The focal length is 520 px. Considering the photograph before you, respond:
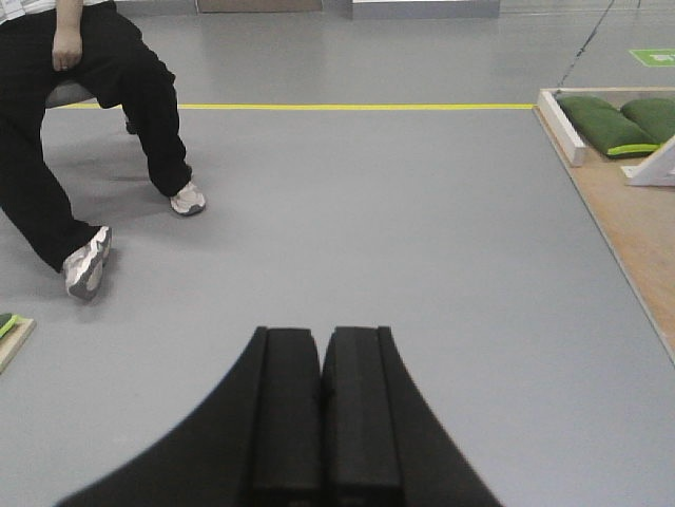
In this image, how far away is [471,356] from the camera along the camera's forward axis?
119.7cm

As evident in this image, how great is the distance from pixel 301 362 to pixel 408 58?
2.922 metres

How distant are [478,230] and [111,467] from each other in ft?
3.741

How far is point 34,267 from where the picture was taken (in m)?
1.545

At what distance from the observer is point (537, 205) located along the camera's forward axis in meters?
1.673

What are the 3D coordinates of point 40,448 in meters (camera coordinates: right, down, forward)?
(-0.579, 0.445, 1.060)

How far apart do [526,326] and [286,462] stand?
1278 millimetres

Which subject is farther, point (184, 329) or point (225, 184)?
point (225, 184)

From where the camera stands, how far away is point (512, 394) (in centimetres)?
110.9

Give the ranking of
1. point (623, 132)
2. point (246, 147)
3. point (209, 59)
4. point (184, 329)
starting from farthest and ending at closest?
point (209, 59), point (246, 147), point (623, 132), point (184, 329)

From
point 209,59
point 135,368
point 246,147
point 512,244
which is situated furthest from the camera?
point 209,59

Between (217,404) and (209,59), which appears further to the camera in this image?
(209,59)

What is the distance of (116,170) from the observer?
200.1 centimetres

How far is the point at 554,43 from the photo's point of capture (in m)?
2.920

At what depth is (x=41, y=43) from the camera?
4.797ft

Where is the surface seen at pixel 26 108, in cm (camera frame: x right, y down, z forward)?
(-78.8, -31.9, 138.1)

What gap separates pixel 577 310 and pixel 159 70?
1298 millimetres

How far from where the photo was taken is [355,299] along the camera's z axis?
1.366 m

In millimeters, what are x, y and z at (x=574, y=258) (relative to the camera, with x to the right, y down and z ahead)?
(693, 81, 1456)

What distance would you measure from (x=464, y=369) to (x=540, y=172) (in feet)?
3.099

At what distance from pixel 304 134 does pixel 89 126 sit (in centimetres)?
98.6

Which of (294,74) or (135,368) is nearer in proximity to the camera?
(135,368)

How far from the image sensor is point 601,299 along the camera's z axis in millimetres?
1322
